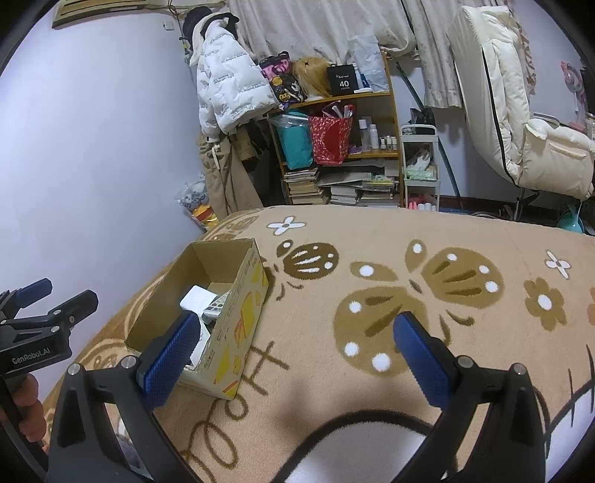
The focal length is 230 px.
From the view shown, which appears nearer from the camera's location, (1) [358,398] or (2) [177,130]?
(1) [358,398]

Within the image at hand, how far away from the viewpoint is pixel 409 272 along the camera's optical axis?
376mm

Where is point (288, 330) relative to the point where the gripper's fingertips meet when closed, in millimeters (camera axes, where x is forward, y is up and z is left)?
(214, -94, 14)

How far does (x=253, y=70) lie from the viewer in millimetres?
810

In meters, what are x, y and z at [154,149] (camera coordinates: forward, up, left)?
(1.107, 0.589, 0.858)

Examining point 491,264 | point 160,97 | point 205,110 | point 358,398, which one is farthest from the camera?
point 160,97

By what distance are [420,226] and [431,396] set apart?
19.38 inches

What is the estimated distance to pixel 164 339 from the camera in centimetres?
8.1

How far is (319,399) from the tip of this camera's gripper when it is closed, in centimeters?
19.3

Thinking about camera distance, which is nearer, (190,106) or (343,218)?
(343,218)

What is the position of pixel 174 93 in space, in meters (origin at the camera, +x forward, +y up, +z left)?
(1.122, 1.027, 0.815)

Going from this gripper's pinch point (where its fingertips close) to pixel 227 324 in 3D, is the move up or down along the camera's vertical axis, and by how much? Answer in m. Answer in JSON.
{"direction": "down", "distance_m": 0.061}

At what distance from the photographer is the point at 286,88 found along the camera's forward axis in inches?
39.65

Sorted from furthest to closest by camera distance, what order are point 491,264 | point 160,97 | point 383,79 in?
point 160,97, point 383,79, point 491,264

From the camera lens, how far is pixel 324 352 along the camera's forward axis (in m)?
0.30

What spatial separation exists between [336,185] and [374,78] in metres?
0.64

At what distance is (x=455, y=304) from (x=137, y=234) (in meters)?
1.43

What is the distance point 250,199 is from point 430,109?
1.12 metres

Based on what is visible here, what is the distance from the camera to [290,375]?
27.8 centimetres

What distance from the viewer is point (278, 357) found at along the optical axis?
12.03 inches

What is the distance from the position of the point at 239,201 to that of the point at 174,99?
871mm

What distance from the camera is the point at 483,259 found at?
0.34 meters

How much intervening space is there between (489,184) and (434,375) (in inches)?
62.89

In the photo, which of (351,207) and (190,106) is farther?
(190,106)

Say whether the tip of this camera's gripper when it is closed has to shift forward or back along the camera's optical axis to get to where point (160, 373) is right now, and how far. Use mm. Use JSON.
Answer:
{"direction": "back", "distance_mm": 62}

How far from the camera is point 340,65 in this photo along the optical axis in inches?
33.54

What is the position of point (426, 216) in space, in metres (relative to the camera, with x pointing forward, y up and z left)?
(0.511, 0.078, -0.330)
